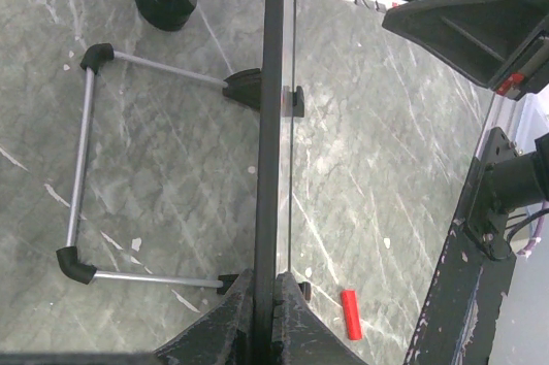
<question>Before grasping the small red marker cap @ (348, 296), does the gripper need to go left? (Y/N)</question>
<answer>N.</answer>
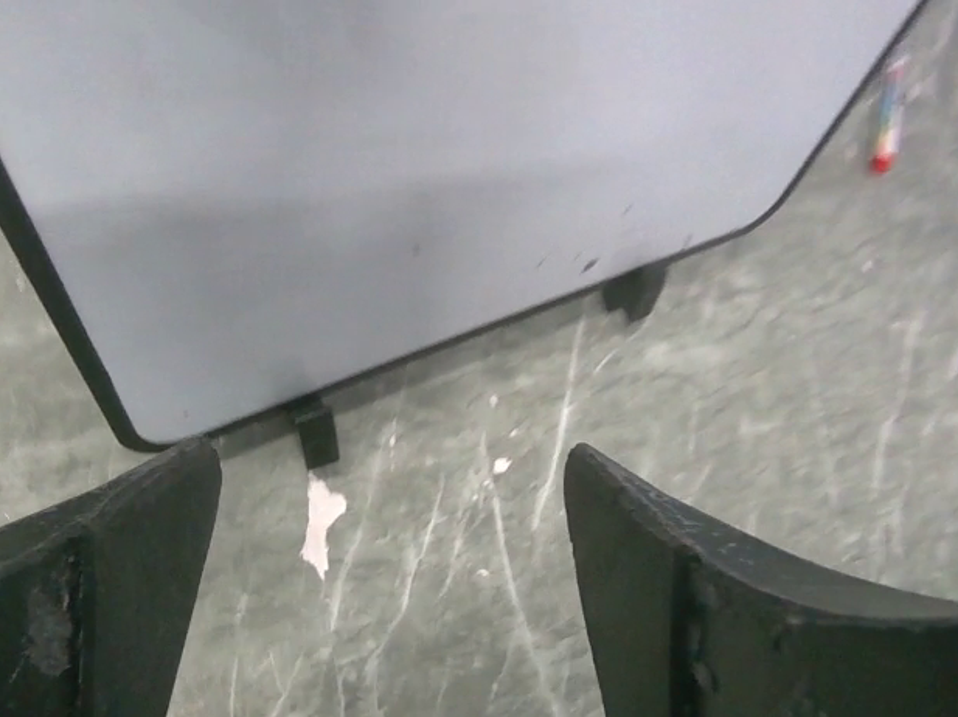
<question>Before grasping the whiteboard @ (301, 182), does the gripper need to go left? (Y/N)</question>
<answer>Y.</answer>
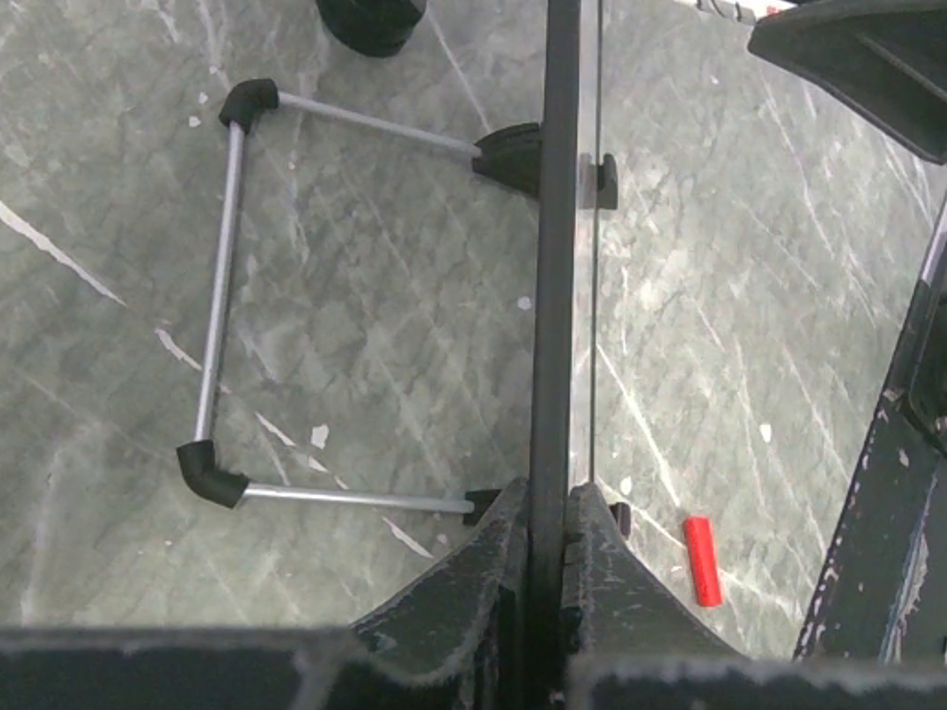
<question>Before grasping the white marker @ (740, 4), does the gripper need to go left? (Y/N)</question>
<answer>N.</answer>
